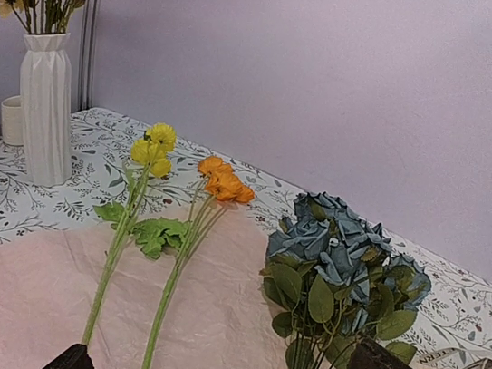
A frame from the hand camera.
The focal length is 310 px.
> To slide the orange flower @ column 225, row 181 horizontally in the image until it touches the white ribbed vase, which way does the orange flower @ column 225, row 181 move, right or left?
left
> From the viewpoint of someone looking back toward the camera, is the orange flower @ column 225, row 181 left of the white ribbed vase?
yes
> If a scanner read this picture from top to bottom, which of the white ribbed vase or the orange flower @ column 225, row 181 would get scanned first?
the white ribbed vase
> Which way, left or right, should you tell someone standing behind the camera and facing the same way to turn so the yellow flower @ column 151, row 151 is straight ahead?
left
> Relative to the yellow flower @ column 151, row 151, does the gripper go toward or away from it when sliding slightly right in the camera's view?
away from
